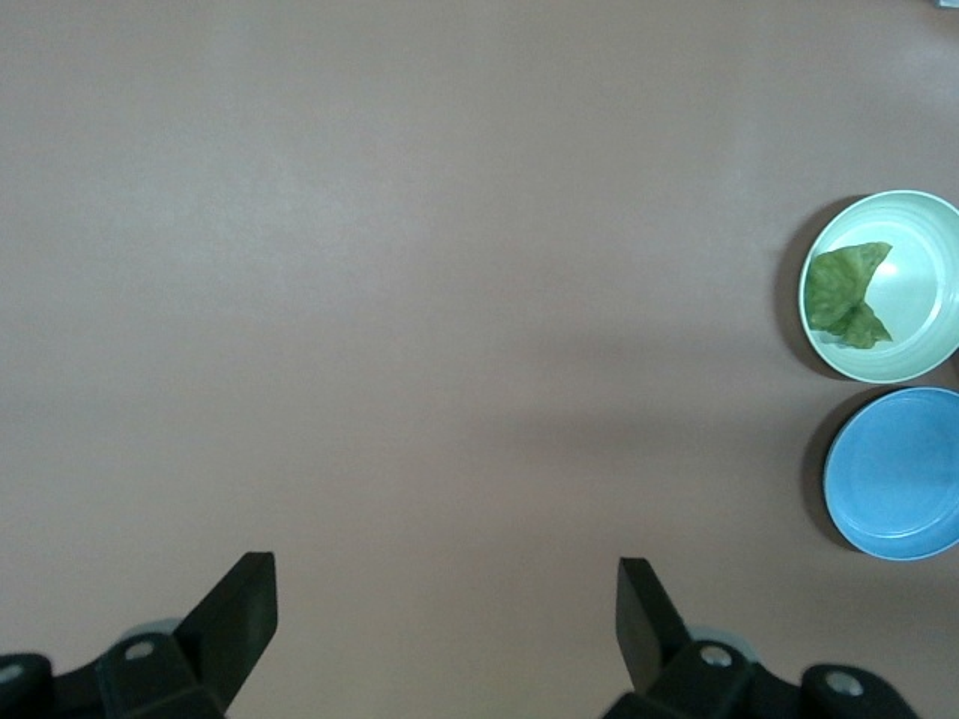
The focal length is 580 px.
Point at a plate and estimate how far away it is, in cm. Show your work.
Position in the image: (890, 486)
Edge pixels: (891, 393), (891, 559)
Size in the image = 559 - 393 = 166 px
Actual size ≈ 19.0 cm
Depth = focal length × actual size / size in the image = 580 × 19.0 / 166 = 66.4 cm
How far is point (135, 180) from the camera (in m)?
0.56
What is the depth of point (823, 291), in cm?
59.4
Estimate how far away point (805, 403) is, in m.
0.64
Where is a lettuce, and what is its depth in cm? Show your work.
Position in the image: (841, 273)
Edge pixels: (848, 247), (848, 345)
Size in the image = 345 - 247 = 98 px
Actual size ≈ 10.4 cm
Depth = focal length × actual size / size in the image = 580 × 10.4 / 98 = 61.6 cm
